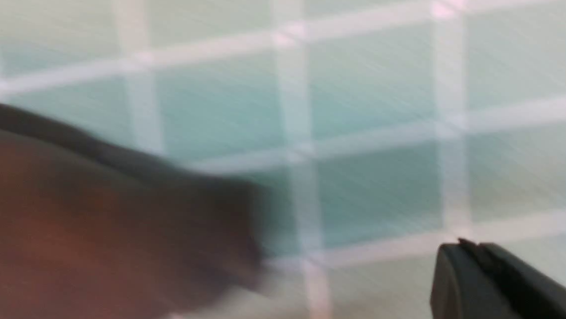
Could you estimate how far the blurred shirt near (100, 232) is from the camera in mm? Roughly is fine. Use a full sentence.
Seen from the camera, the blurred shirt near (100, 232) lies at a depth of 144 mm.

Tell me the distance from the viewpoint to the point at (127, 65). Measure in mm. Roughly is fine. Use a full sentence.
The distance between the lens and the point at (127, 65) is 139 mm.

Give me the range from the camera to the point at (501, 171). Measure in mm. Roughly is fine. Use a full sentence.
The point at (501, 171) lies at roughly 134 mm from the camera.

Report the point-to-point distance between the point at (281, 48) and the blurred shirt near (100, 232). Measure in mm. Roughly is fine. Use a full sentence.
The actual distance between the point at (281, 48) and the blurred shirt near (100, 232) is close to 79 mm.

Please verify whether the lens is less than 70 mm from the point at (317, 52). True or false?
false

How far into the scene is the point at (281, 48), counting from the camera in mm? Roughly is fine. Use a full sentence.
The range from the camera to the point at (281, 48) is 134 mm.

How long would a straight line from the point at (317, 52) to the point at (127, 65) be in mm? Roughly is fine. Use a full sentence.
A string stretched from the point at (317, 52) to the point at (127, 65) would measure 57 mm.

